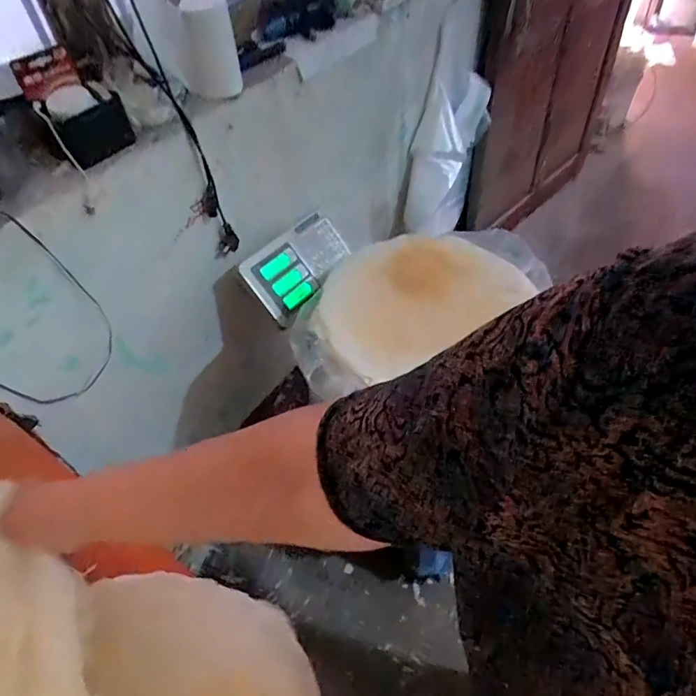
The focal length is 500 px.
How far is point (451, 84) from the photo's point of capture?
0.978 m

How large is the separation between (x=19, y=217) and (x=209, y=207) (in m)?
0.282

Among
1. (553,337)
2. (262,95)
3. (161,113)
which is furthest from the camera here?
(262,95)

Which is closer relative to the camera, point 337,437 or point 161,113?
point 337,437

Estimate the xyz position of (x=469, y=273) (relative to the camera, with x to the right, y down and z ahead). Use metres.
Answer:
(0.213, -0.131, 0.882)

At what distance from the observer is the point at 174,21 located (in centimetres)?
60.8

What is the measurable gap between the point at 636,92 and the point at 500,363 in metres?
1.506

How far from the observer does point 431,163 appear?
1.149 m

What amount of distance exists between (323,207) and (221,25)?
1.526 ft

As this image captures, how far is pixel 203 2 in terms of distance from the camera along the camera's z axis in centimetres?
58.7

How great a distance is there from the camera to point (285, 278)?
92.8 centimetres

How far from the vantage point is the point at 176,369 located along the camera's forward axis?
949 millimetres

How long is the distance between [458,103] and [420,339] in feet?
1.778

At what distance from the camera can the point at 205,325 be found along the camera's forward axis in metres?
0.962

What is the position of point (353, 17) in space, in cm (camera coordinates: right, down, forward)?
(0.9, -48.7, 73.8)

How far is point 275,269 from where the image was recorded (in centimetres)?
91.4

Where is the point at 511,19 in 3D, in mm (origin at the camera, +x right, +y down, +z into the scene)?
(271, -545, 834)

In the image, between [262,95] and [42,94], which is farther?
[262,95]

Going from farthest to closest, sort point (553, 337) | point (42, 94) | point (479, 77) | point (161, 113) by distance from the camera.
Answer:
point (479, 77), point (161, 113), point (42, 94), point (553, 337)

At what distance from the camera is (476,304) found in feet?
2.762

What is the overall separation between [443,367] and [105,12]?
22.65 inches

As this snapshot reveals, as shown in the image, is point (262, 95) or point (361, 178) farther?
point (361, 178)

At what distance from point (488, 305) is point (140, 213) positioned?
0.562 meters
